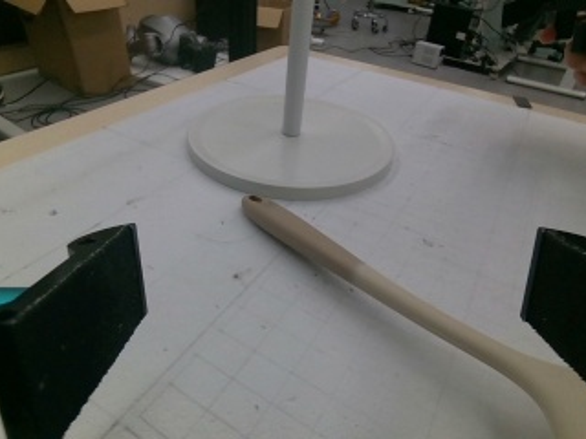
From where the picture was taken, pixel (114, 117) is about 442 millimetres away.
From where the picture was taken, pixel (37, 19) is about 1904 millimetres away.
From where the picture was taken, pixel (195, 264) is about 267 millimetres away.
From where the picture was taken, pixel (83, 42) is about 1872 millimetres away.
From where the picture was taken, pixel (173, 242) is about 283 millimetres away.
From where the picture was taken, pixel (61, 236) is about 279 millimetres away.
